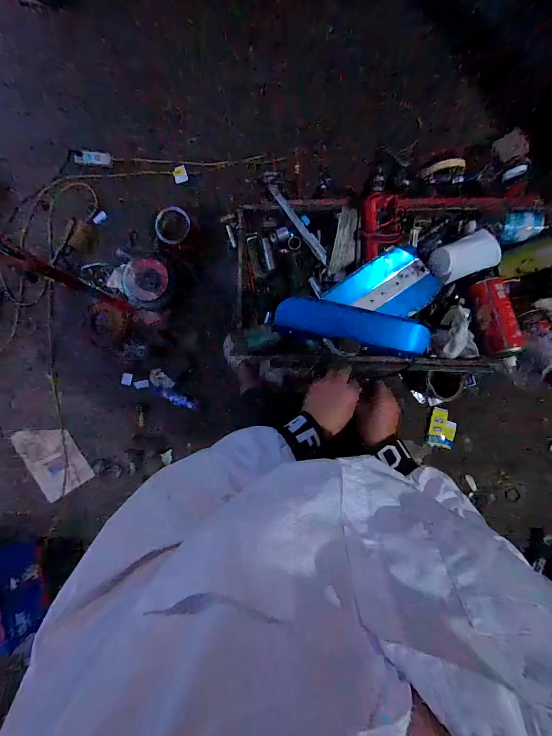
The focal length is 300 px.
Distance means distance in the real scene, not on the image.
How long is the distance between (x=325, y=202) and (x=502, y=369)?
0.537 metres

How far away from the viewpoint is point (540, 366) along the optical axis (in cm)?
61.5

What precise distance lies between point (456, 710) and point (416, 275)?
651mm

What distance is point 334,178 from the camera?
694 mm

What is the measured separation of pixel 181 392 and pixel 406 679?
0.365m

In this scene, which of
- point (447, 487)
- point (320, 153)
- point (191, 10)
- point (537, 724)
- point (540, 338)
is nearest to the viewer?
point (537, 724)

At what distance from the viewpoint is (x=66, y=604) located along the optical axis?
217mm

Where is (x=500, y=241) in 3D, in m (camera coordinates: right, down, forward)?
(0.479, -0.271, 0.640)

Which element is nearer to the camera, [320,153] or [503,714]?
[503,714]

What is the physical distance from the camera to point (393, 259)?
2.099 feet

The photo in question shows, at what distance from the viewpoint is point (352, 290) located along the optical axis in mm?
661

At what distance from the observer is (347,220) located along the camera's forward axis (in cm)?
64.0

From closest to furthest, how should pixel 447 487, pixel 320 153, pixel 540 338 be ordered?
pixel 447 487
pixel 540 338
pixel 320 153

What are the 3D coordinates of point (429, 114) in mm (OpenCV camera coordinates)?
(319, -528, 624)

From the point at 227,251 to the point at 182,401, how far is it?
39.9cm

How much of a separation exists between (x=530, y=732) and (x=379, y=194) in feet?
2.288

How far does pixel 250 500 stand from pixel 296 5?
2.618ft

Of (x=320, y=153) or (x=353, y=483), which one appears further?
(x=320, y=153)

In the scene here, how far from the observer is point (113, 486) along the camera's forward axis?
312 mm

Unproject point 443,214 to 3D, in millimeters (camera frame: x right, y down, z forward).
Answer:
(378, -346, 676)

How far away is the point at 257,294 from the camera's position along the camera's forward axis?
71.5 centimetres

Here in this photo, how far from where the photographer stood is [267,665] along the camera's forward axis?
6.47 inches

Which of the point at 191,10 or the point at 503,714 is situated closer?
the point at 503,714
